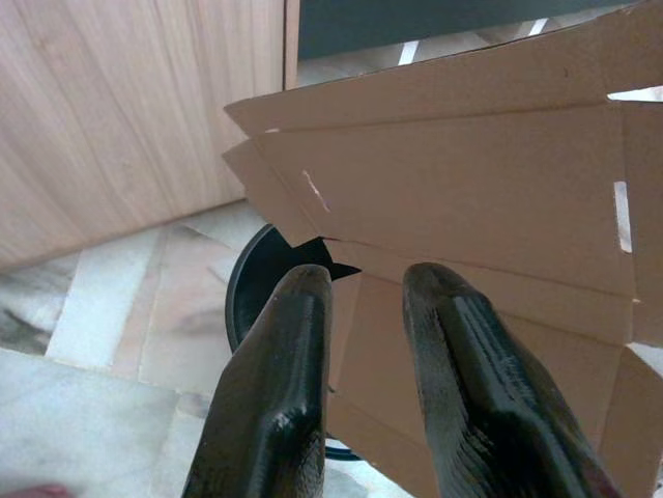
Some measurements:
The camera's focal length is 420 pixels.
what is the distance from camera to pixel x=227, y=193 minus the distance to pixel x=166, y=178
10.2 centimetres.
How much distance separates the camera from pixel x=205, y=111?
56.3 centimetres.
Estimate the camera's range to pixel x=133, y=238.
79.5 centimetres.
Find the distance between pixel x=166, y=178 and pixel x=221, y=234.
20.2 centimetres.
How far into the scene is pixel x=221, y=234, counting from the camera?
82.4 centimetres.
please estimate depth for pixel x=76, y=161
54.2 centimetres.
At what distance from the camera does pixel x=94, y=381 appear?
67.5 centimetres.
